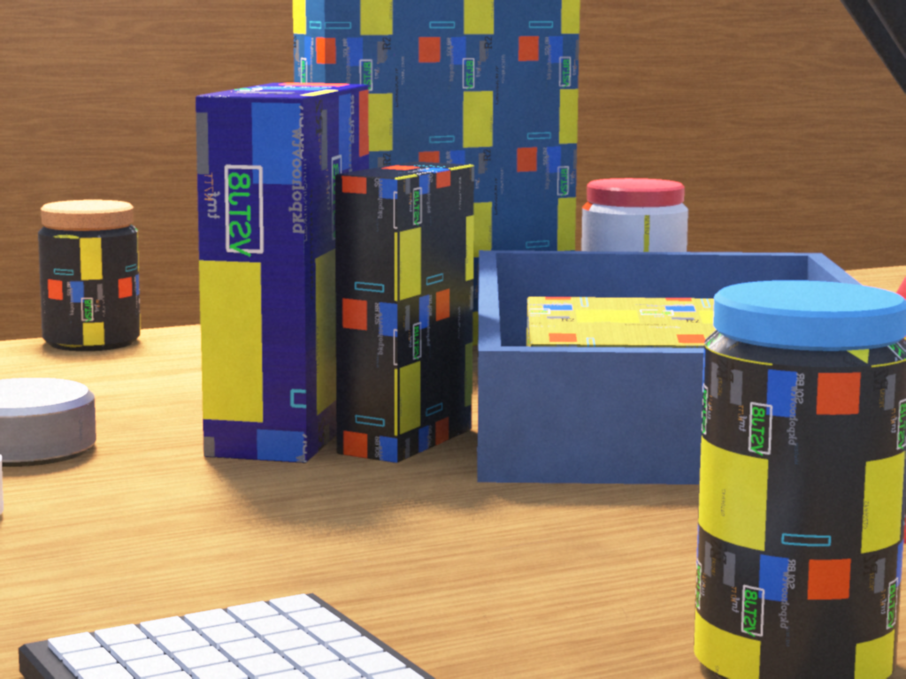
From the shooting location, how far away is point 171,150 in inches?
160.55

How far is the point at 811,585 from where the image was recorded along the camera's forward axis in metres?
0.67

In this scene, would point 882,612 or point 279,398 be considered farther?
point 279,398

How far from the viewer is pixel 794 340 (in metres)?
0.65

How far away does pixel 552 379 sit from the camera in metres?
0.97

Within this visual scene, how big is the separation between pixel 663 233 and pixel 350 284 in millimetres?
438

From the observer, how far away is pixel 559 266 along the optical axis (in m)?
1.33

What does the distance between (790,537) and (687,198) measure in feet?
12.26

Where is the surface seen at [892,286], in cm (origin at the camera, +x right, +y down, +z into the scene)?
(41.1, -5.0, 164.8)

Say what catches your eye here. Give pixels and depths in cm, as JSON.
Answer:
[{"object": "box", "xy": [272, 263], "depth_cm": 99.9}]

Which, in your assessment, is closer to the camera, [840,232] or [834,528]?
[834,528]

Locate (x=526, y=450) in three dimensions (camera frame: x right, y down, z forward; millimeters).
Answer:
(41, 62, 978)

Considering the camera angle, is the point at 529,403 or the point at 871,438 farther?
the point at 529,403

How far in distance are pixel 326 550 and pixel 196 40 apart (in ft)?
10.89

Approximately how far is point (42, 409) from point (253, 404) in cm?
11.9

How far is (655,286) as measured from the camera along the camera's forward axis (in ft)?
4.37

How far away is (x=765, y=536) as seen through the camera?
0.67 metres

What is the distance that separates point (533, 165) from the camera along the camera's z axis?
135.4 cm
